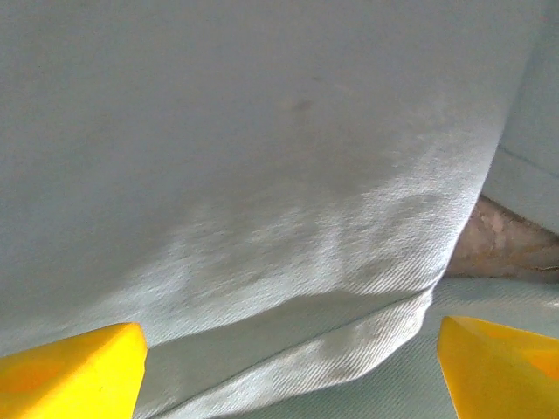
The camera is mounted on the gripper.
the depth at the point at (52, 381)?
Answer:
6 cm
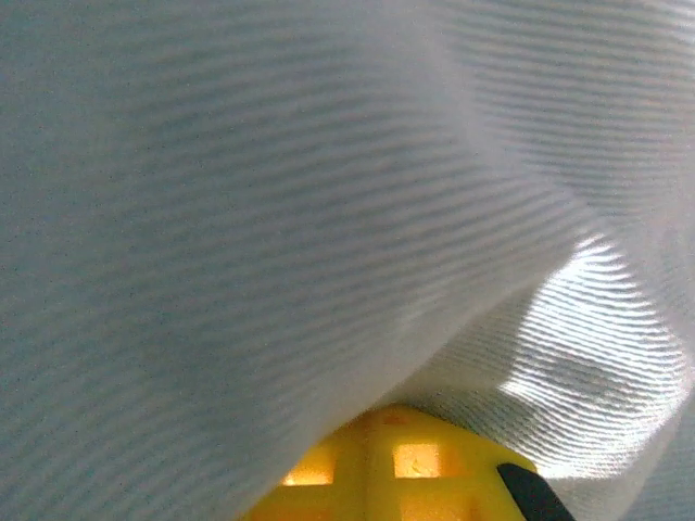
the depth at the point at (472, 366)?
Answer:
8 cm
